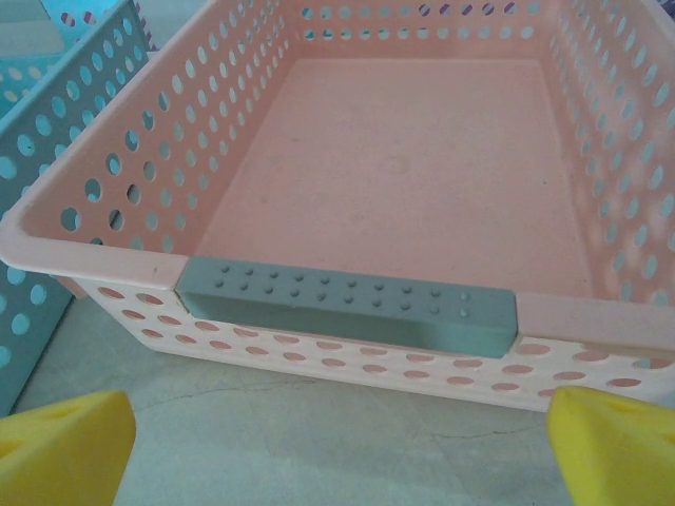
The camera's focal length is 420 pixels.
If the left half of the photo were blacked out, could you still see the part of the blue basket near (x=45, y=121)?

no

Would the pink basket near (x=471, y=142) sit on the left once the photo is rotated through 180 degrees?

yes

In a left-to-right scan of the image, is the blue basket near (x=45, y=121) met after or before the midpoint?

before

